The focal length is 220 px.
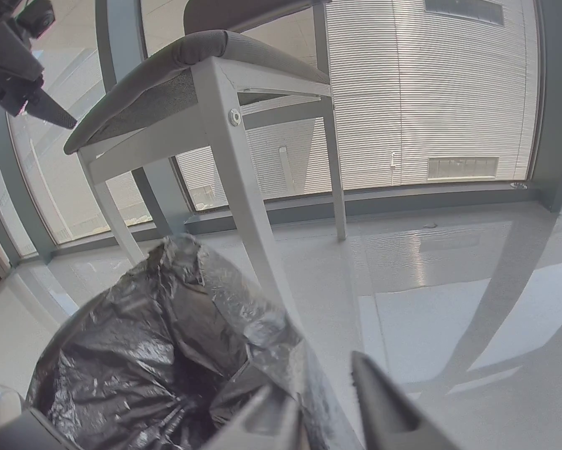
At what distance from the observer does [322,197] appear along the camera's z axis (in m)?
0.743

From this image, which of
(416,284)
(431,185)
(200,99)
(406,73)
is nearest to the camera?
(200,99)

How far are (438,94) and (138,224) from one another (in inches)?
53.41

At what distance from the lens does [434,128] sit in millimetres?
580

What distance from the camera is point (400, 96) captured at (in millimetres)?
567

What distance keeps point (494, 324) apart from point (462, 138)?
637 mm

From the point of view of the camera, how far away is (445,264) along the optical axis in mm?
420

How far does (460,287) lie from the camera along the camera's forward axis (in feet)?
1.146

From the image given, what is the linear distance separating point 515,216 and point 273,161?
0.874 meters

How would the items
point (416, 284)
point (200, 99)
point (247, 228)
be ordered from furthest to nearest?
1. point (416, 284)
2. point (247, 228)
3. point (200, 99)

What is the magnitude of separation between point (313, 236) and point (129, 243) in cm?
48.2

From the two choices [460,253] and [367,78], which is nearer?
[460,253]

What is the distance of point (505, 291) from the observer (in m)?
0.289

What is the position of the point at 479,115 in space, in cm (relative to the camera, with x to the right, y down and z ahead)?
(65.6, -40.1, 50.4)

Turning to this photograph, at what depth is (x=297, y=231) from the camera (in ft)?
2.308

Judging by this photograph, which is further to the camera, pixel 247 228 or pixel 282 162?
pixel 282 162

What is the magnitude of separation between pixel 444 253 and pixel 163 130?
0.612 m

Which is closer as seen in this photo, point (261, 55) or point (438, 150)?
point (261, 55)

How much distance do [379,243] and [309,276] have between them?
222 millimetres

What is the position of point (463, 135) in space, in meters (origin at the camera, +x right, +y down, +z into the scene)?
(0.614, -0.330, 0.557)

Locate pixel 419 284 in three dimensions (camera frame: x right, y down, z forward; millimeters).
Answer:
(300, 130, 399)

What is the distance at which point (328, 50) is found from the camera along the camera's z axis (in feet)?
1.274

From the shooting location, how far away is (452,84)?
19.38 inches
